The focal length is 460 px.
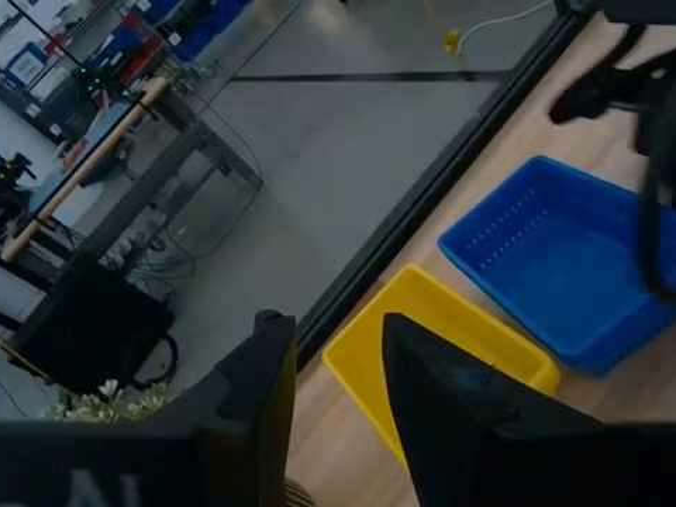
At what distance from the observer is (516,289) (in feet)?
1.35

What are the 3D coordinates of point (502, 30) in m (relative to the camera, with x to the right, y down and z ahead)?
(0.997, -1.364, 2.865)

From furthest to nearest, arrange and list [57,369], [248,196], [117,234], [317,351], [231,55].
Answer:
[231,55] → [248,196] → [117,234] → [57,369] → [317,351]

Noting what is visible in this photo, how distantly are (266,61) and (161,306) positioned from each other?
11.111ft

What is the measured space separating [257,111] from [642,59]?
12.854 feet

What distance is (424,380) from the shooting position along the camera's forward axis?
0.08 m

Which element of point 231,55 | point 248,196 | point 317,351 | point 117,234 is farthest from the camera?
point 231,55

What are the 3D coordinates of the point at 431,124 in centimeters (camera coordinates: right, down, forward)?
(51.7, -71.8, 259.2)

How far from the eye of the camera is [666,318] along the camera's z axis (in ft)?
1.08

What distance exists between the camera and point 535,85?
1.908 feet

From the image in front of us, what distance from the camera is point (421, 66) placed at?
3083 millimetres

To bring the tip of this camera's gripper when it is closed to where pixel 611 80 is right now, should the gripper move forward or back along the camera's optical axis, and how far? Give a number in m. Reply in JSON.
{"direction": "forward", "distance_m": 0.203}

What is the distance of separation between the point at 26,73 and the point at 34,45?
0.766 feet

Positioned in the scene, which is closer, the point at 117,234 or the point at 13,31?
the point at 117,234

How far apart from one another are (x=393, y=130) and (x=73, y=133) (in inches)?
109.96

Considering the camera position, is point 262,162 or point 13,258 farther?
point 262,162

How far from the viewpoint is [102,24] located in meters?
3.54

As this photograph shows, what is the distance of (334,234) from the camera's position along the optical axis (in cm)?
243.4

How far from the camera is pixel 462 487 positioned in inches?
2.70

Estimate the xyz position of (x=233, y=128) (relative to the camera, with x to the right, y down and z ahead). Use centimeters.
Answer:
(-95.4, -112.8, 407.8)

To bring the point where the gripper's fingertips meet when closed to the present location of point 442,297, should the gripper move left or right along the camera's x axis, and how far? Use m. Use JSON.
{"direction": "right", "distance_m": 0.085}

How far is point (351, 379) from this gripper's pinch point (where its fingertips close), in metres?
0.31

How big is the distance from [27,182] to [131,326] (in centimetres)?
135.1

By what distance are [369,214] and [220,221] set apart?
4.383 ft

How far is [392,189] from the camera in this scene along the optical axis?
2412mm

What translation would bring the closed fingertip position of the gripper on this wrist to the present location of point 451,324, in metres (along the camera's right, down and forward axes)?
(0.096, 0.041, 0.292)

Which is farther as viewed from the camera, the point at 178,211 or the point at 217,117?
the point at 217,117
